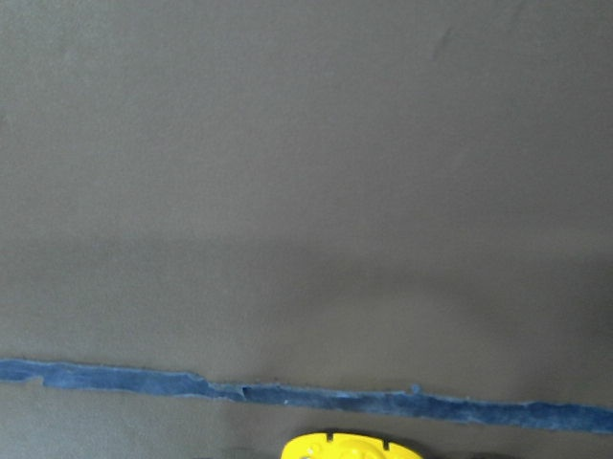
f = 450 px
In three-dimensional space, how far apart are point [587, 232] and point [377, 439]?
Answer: 87 millimeters
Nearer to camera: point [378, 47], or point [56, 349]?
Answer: Point [378, 47]
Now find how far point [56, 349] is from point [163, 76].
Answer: 94 millimeters
